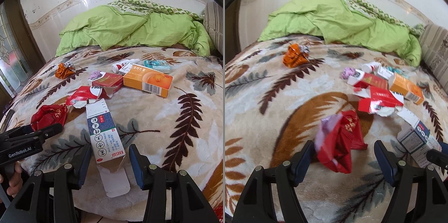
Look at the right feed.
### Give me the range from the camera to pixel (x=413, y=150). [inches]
4.8 in from the camera.

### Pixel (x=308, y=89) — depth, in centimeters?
Somewhere near 19.3 cm.

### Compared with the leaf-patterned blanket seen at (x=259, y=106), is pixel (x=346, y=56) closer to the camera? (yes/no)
no

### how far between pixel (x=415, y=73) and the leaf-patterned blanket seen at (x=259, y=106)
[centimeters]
About 53.6 cm apart.

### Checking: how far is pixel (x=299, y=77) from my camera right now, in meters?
I'd estimate 0.216 m.

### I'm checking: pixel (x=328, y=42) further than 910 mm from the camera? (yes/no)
no

